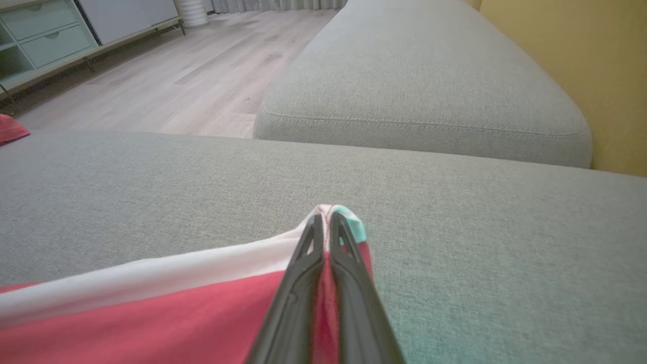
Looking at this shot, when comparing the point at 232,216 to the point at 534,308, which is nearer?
the point at 534,308

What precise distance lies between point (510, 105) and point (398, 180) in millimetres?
283

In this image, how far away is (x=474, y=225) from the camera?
17.4 cm

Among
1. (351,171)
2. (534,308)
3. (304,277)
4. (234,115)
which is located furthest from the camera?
(234,115)

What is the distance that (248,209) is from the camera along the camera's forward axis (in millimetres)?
193

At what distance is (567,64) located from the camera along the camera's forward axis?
1.477ft

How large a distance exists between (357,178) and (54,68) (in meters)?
2.27

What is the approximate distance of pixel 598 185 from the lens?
0.21 metres

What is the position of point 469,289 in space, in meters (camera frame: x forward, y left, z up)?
(0.140, -0.083, -0.050)

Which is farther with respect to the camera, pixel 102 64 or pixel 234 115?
pixel 102 64

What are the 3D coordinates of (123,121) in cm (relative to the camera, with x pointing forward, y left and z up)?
(119.5, 98.8, 39.9)

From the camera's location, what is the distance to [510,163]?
249mm

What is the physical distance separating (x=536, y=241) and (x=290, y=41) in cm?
227.3

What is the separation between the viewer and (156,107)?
1269 millimetres

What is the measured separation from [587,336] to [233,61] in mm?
2045

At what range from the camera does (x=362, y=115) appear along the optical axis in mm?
385

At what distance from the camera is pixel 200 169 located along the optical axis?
243mm
